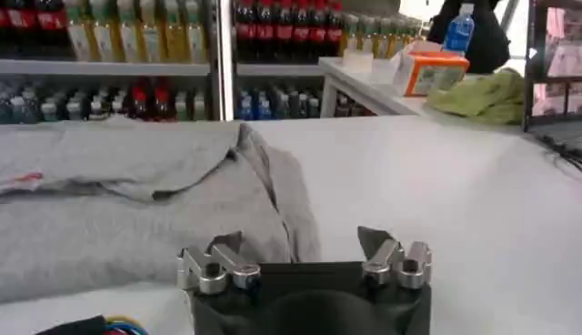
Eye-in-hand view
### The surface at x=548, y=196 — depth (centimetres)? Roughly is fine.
36 centimeters

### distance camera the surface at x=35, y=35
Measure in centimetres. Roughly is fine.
94 centimeters

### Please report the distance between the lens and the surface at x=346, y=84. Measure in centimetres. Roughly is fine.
95 centimeters

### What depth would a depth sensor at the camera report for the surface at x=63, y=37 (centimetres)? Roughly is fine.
98 centimeters

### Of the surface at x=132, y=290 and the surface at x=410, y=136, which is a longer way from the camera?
the surface at x=410, y=136

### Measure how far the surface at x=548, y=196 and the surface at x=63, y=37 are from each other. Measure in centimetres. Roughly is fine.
132 centimeters

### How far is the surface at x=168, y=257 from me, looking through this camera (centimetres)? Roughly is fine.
23 centimeters

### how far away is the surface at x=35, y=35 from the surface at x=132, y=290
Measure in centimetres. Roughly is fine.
115 centimeters

